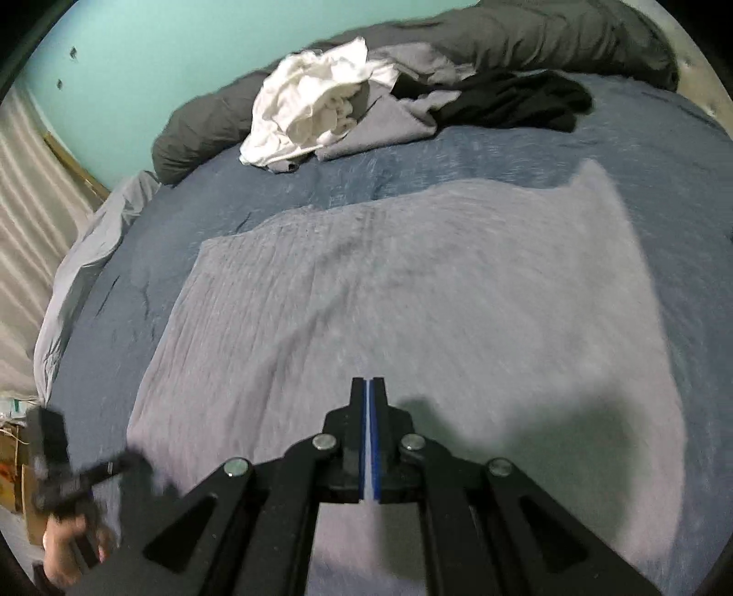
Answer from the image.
Input: whether the point at (293, 371) is farther from the viewer than the point at (262, 312)
Reply YES or NO.
Output: NO.
Input: How much further away from here is the point at (393, 91) than the point at (216, 321), in mm?
Output: Estimated 114mm.
Input: In three-dimensional space, how far apart are the point at (600, 322) and the point at (484, 244), in mm?
Output: It comes to 105mm.
Input: What's the distance to the point at (484, 244) from the camera position, in mm?
Output: I'd estimate 197mm.
Input: How far from the camera would you say the point at (600, 322) is, in mm?
Output: Roughly 134mm from the viewpoint.
Input: How far back from the lens is the point at (263, 292), in mm?
Output: Roughly 252mm.
